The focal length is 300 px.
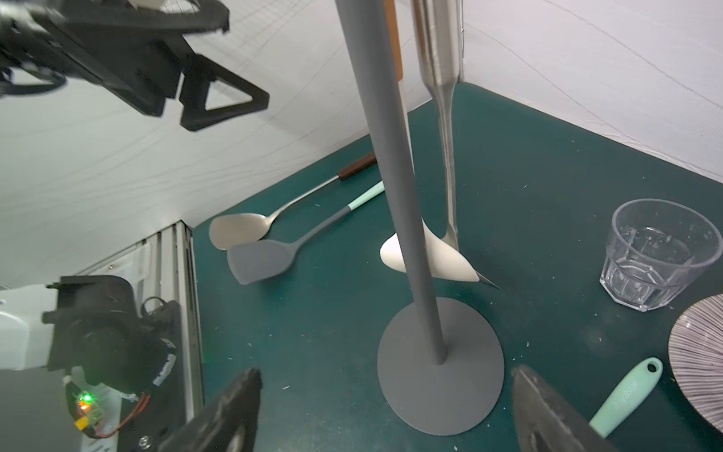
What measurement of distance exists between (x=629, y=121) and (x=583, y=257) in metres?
0.280

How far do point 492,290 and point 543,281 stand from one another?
0.213 ft

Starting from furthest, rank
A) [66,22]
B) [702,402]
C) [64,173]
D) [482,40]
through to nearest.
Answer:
[482,40] → [64,173] → [702,402] → [66,22]

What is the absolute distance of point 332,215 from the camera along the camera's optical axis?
55.0 centimetres

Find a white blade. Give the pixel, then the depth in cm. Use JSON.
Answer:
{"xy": [440, 261], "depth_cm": 24.7}

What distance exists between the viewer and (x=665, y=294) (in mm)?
291

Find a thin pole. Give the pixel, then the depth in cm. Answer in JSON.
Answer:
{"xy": [399, 193], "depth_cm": 17.6}

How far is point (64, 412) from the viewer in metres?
0.432

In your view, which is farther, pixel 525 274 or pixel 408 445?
pixel 525 274

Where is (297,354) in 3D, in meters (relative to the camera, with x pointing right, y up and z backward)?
(-0.079, -0.152, -0.398)

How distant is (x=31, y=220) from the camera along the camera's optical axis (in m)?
0.555

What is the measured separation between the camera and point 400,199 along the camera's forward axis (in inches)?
7.05

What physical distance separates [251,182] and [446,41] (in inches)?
23.62

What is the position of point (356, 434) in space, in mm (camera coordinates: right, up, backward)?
(-3, -201, -322)

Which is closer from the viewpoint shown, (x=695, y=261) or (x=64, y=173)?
(x=695, y=261)

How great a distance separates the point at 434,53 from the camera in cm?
15.2

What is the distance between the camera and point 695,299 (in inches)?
12.30

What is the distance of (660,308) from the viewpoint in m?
0.317

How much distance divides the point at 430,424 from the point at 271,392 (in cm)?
19.0
